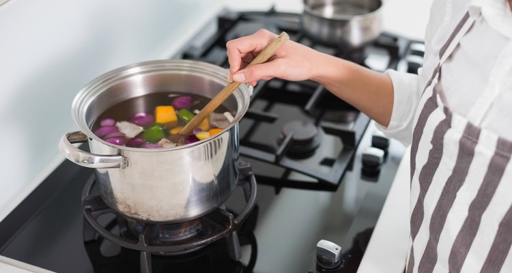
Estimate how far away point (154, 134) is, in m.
0.976
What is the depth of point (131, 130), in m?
0.982
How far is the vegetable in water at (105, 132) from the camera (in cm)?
96.6
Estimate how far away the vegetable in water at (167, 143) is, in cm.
94.9
